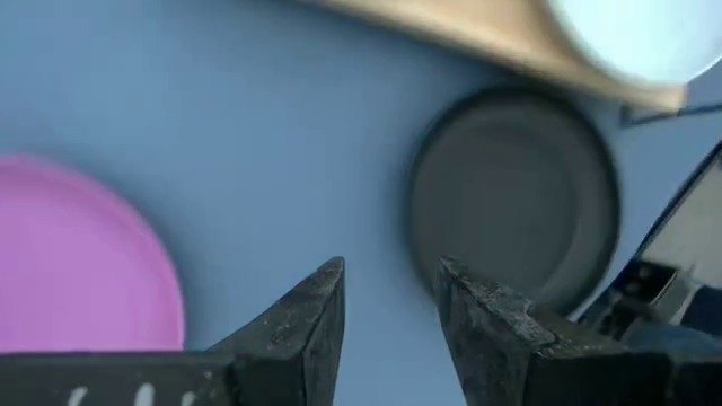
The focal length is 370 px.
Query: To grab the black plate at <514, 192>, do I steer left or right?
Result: To center on the black plate at <514, 192>, the arm must translate right.
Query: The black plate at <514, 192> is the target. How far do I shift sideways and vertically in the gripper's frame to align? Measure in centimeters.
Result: The alignment correction needed for the black plate at <514, 192> in the gripper's own frame is 12 cm to the right and 4 cm down.
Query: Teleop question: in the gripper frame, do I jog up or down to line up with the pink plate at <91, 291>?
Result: For pointing at the pink plate at <91, 291>, the required vertical shift in the gripper's frame is down.
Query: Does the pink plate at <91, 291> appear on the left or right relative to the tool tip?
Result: To line up with the pink plate at <91, 291>, the gripper must shift left.
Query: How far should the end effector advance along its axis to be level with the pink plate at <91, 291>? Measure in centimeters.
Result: Along the tool axis, the pink plate at <91, 291> sits beyond the tool tip by 10 cm.
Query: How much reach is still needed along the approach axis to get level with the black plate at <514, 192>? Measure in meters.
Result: In the pointing direction, the distance still to close between the jaws and the black plate at <514, 192> is 0.20 m.
